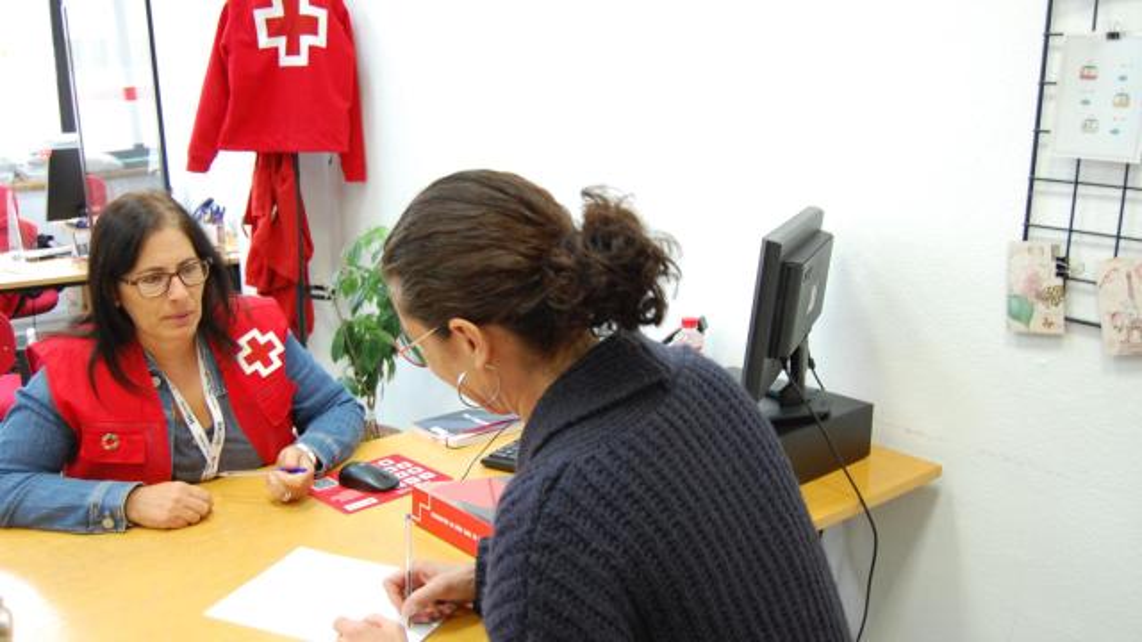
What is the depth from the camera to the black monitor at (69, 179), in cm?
442.2
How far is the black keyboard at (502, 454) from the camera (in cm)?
201.1
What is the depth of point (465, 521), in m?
1.676
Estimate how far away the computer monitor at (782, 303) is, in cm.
171.2
